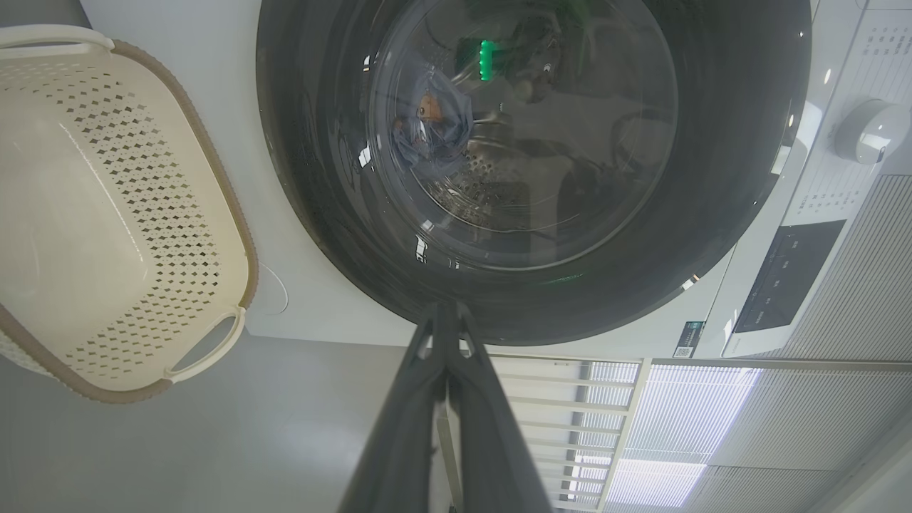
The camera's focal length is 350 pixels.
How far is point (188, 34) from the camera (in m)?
0.328
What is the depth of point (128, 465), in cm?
39.2
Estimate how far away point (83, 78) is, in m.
0.284
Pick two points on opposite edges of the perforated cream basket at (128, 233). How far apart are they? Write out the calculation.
Physical size ≈ 30.7 cm
Opposite edges: (128, 44), (128, 402)
Size in pixels = 402 - 44 = 358 px
